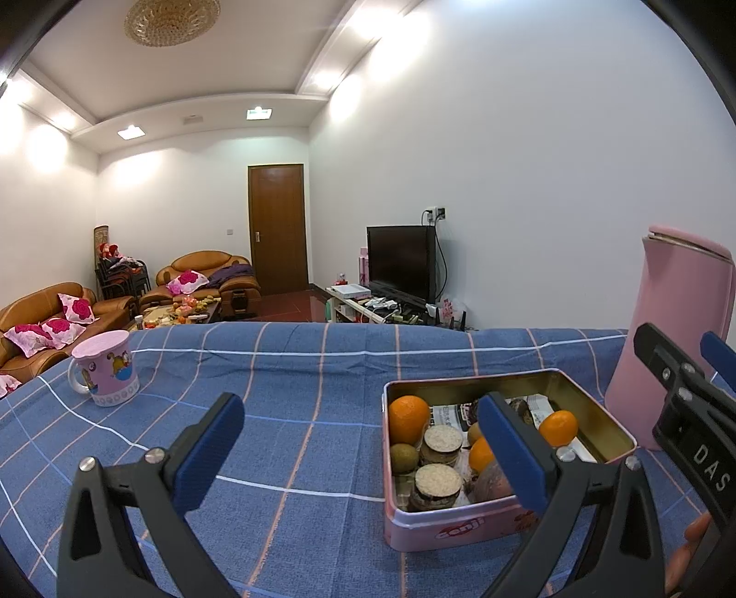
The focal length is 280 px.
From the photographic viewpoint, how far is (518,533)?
12.9 cm

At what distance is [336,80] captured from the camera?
98.28 inches

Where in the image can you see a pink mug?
(106,368)

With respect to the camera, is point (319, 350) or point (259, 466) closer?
point (259, 466)

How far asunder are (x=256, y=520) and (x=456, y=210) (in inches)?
63.21

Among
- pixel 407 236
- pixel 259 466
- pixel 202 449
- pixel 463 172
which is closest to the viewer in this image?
pixel 202 449

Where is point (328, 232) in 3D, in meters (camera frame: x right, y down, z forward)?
(-0.412, -1.072, 3.562)

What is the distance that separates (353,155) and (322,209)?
122.6 cm

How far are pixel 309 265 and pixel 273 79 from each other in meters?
2.914

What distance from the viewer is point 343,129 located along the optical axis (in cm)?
267.3

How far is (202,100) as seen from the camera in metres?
2.257

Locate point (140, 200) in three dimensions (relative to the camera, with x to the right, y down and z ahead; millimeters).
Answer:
(-3304, -1725, 3030)

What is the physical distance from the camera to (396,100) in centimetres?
170.2

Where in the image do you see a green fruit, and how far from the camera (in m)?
[404,458], 0.200 m

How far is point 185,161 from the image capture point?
320.8 cm

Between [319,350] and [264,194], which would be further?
[264,194]

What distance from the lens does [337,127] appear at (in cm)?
281.6

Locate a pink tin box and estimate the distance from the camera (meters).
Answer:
(460, 525), 0.121 meters

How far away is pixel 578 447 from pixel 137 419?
47.4cm

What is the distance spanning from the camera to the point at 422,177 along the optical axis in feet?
5.453
